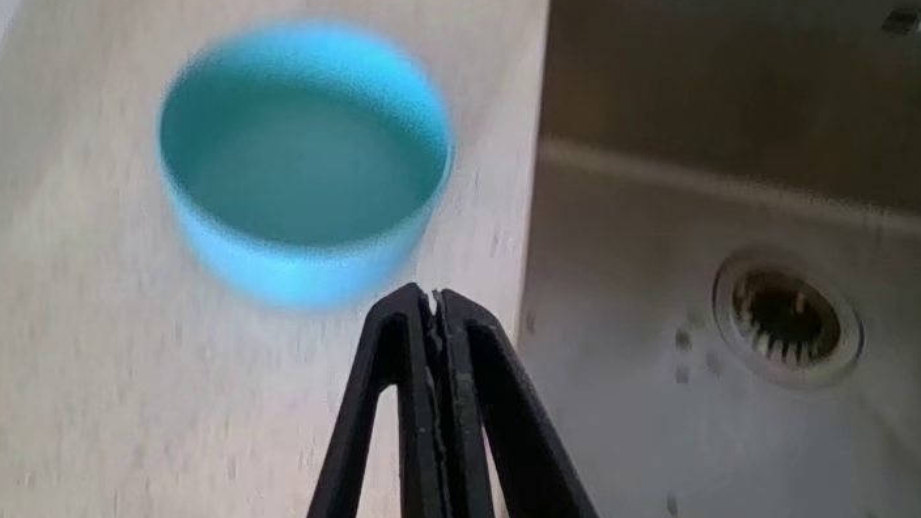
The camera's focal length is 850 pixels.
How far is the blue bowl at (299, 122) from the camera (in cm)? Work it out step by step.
Actual size ≈ 12.0 cm
Edge pixels: (275, 25), (344, 301)
Size in the image = √((344 - 275)² + (301 - 25)²) = 284 px
Depth = focal length · actual size / size in the image = 850 · 12.0 / 284 = 35.9 cm
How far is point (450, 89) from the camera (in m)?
0.405
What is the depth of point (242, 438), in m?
0.319
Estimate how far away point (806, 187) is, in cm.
58.2
